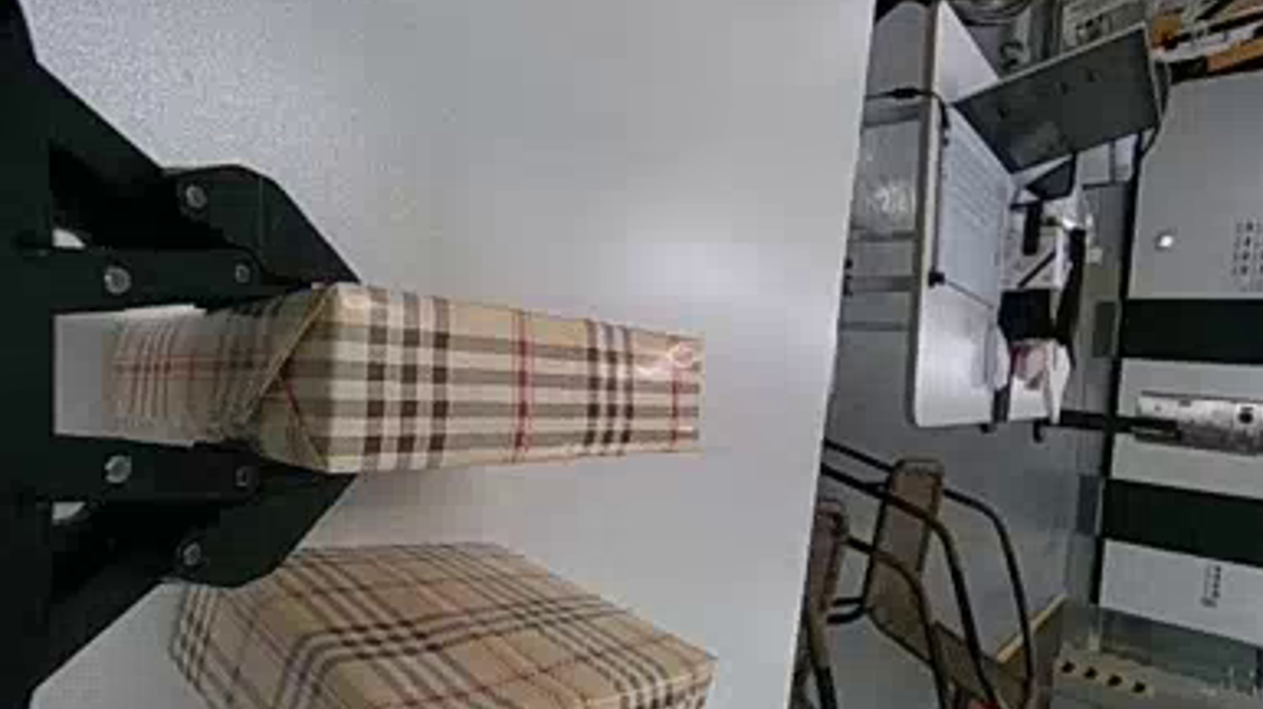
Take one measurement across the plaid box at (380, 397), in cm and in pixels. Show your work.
Actual size ≈ 3.0 cm
Edges: (380, 290), (380, 471)
Apparent size = 471 - 290 = 181 px
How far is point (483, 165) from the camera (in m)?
0.259
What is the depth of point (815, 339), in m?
0.475
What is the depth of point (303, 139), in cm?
20.8
